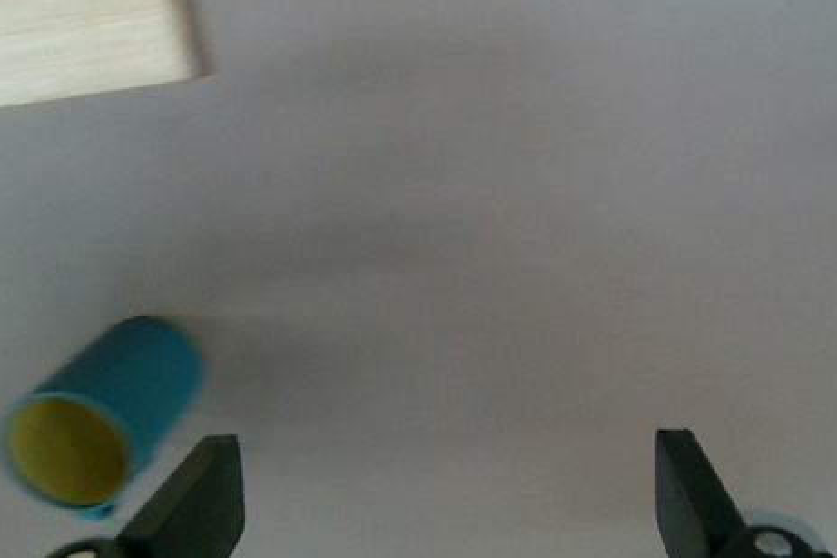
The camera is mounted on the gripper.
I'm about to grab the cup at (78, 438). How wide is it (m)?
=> 0.075 meters
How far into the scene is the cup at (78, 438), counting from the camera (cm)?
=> 44.5 centimeters
